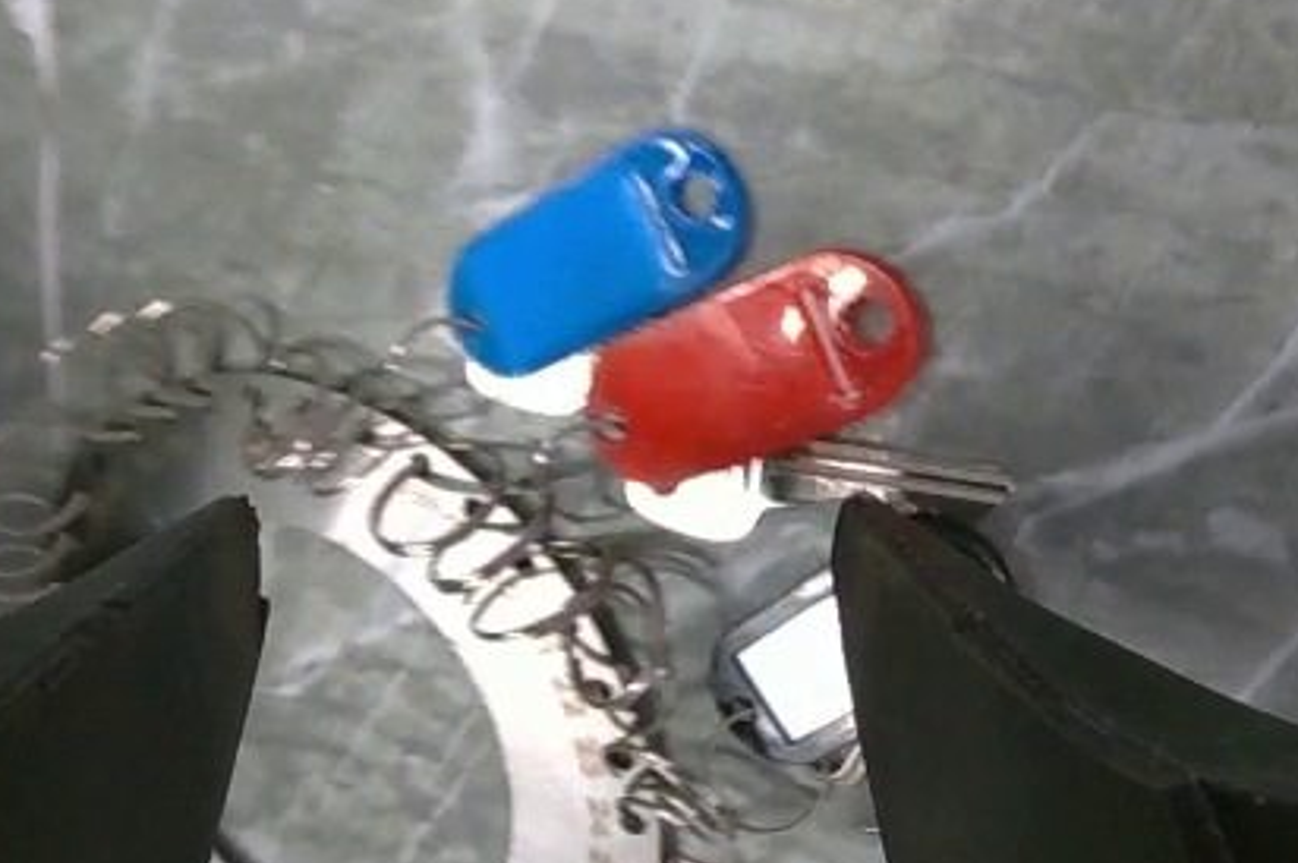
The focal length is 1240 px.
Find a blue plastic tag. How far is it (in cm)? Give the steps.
Pixel: (644, 231)
Opposite edges: (564, 184), (634, 325)
Size in pixels = √((634 − 564)² + (325 − 184)²) = 157 px
Real size ≈ 2.1 cm
Distance from the camera = focal length × real size ÷ size in pixels = 1240 × 2.1 ÷ 157 = 16.6 cm
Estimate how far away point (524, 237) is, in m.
0.17
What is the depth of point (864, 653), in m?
0.13
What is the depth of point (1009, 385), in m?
0.15
